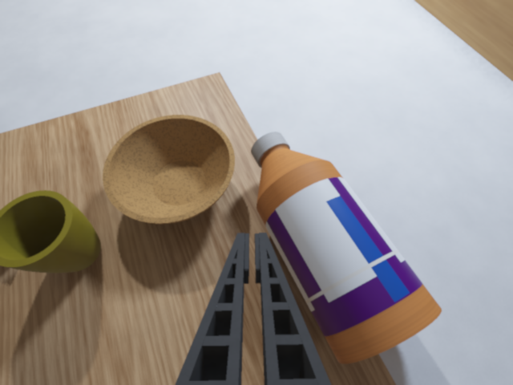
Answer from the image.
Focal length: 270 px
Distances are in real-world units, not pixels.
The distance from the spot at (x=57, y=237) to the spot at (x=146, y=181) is 8.5 centimeters.
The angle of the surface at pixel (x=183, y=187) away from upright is 90°.
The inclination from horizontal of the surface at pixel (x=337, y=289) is 38°.
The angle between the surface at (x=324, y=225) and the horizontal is 17°.
